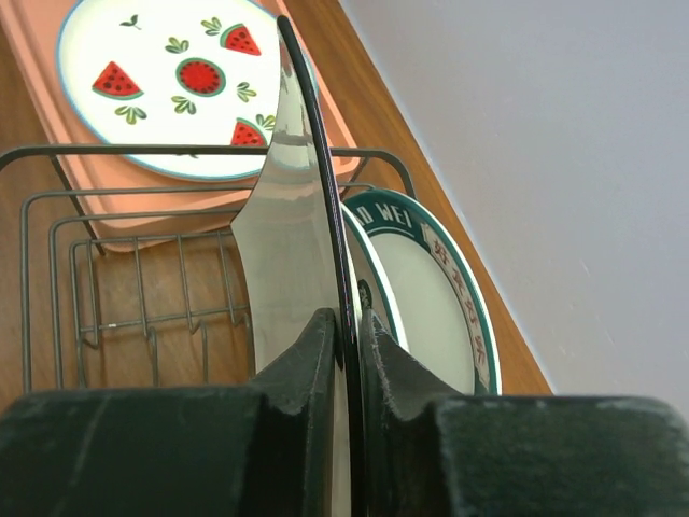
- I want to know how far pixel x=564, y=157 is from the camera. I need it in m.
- Its depth is about 0.353 m.
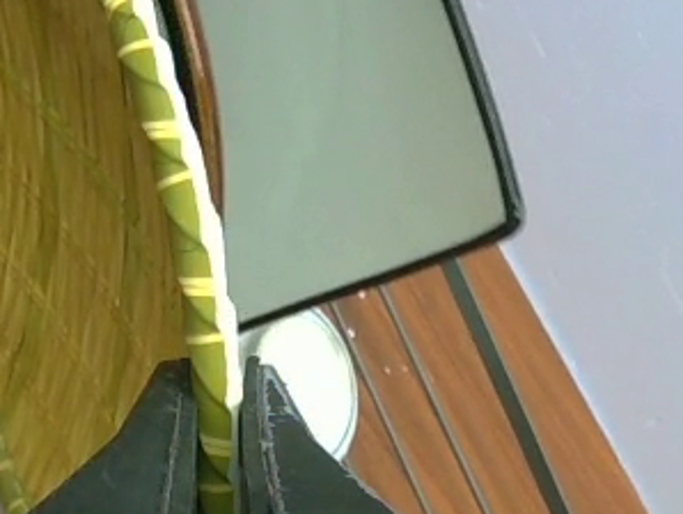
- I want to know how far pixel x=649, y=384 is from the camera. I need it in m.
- Its depth is about 0.597 m.
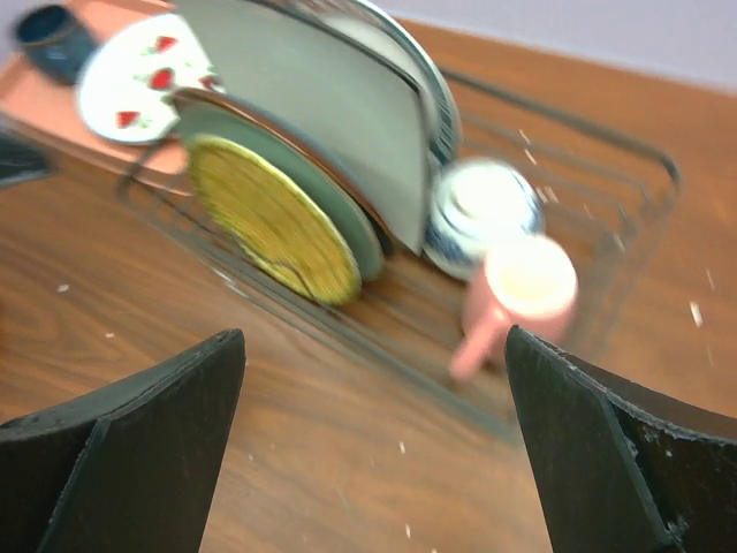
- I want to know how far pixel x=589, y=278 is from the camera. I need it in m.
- Its depth is about 0.430 m.
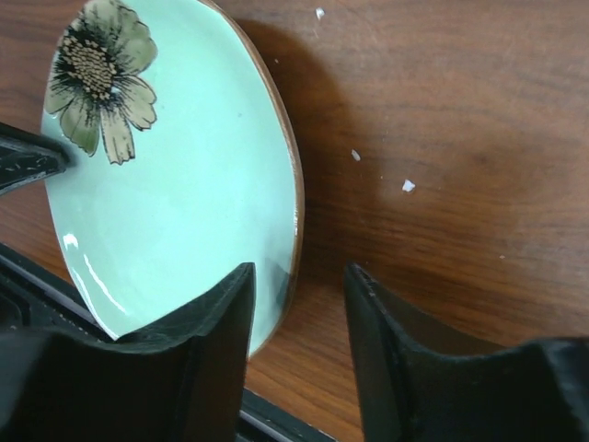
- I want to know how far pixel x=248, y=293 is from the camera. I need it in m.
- Its depth is about 0.137 m.
